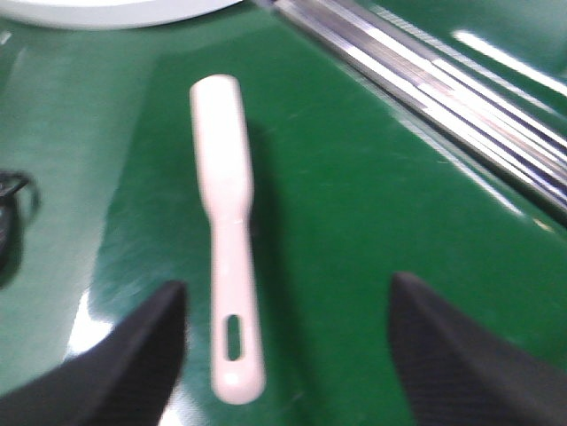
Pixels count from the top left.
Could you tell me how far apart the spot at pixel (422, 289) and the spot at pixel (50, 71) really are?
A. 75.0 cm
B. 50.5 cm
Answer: B.
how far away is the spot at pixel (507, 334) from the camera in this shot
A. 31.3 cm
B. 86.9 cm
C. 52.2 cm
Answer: A.
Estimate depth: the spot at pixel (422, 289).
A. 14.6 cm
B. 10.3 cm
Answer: B.
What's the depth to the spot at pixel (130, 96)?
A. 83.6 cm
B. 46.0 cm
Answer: B.
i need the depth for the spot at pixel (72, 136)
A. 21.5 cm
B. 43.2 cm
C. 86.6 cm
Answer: B.
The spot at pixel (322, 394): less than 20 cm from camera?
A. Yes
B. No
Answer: B.
